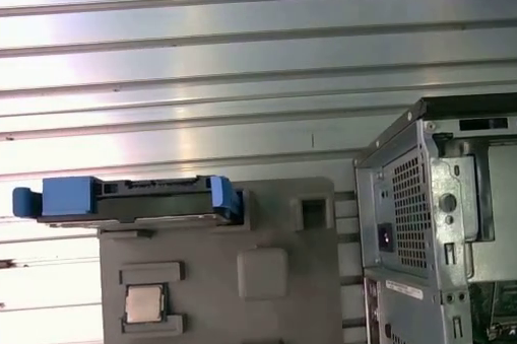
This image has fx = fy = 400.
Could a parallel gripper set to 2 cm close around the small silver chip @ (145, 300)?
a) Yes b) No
b) No
